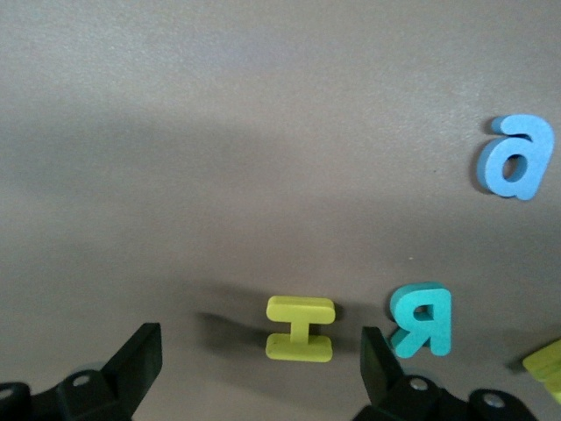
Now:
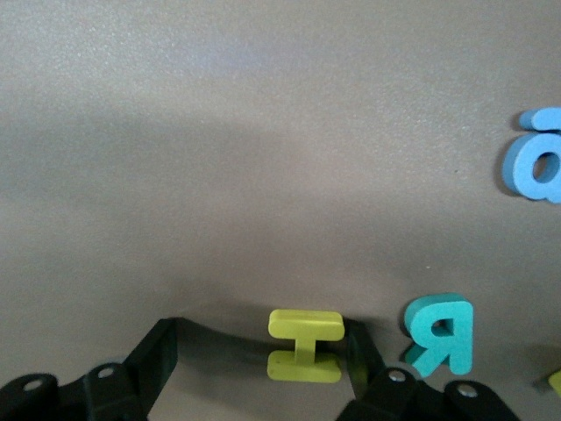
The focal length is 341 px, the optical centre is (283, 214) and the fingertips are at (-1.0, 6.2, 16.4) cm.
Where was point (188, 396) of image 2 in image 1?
[193, 374]
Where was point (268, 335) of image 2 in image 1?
[266, 318]
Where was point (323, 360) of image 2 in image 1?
[315, 341]
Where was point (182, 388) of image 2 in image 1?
[188, 366]
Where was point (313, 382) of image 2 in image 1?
[307, 361]
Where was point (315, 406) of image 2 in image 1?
[310, 383]
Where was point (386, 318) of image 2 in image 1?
[373, 304]
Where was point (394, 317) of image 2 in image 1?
[380, 303]
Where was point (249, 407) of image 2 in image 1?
[251, 384]
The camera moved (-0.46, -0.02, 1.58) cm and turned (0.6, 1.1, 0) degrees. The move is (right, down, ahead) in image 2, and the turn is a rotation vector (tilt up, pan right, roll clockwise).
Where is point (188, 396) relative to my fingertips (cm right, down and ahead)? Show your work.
Match in image 1: (193, 374)
Lens distortion: small
Corrected for the turn = (193, 374) rotated by (-0.6, -1.1, 0) degrees = (185, 379)
Shift in y = 379 - 396 = -17 px
Pixels from centre = 379 - 214 = 165 px
Depth = (focal length * move down - pixels from centre * move ahead) / shift = (341 * (-0.02) - 165 * 1.58) / (-17) = (-6.82 - 260.7) / (-17) = -267.52 / (-17) = 15.7 cm
Right of the camera = (x - centre x) * depth / focal length = (188 - 283) * 15.7 / 341 = -4.4 cm
Down from the camera = (y - centre y) * depth / focal length = (396 - 214) * 15.7 / 341 = 8.4 cm
Offset = (right, down, depth) - fingertips = (-4.4, 8.4, 15.7) - (-1.0, 6.2, 16.4) = (-3.4, 2.2, -0.7) cm
Between the fingers? no
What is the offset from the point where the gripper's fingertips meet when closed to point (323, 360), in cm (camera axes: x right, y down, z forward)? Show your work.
Match in image 1: (315, 341)
Lens distortion: small
Corrected for the turn = (315, 341) rotated by (-0.6, -1.1, 0) degrees = (309, 345)
Shift in y = 345 - 360 = -15 px
Pixels from centre = 345 - 214 = 131 px
Depth = (focal length * move down - pixels from centre * move ahead) / shift = (341 * (-0.02) - 131 * 1.58) / (-15) = (-6.82 - 206.98) / (-15) = -213.8 / (-15) = 14.3 cm
Right of the camera = (x - centre x) * depth / focal length = (323 - 283) * 14.3 / 341 = 1.7 cm
Down from the camera = (y - centre y) * depth / focal length = (360 - 214) * 14.3 / 341 = 6.1 cm
Offset = (right, down, depth) - fingertips = (1.7, 6.1, 14.3) - (-1.0, 6.2, 16.4) = (2.7, -0.1, -2.1) cm
Between the fingers? maybe
